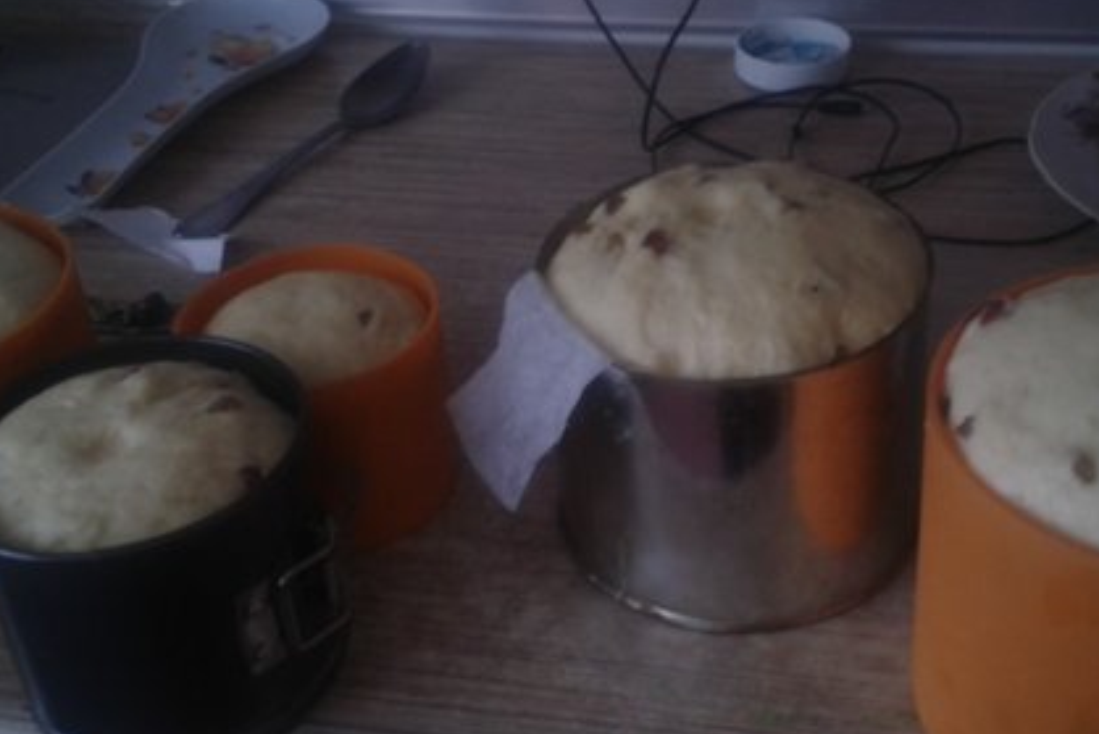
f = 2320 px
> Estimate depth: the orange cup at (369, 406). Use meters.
0.841m
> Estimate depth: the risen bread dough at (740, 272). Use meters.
0.795m
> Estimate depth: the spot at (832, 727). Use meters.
0.799m
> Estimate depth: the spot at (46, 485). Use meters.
0.774m
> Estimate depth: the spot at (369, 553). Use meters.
0.880m
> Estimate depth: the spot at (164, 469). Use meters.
0.777m
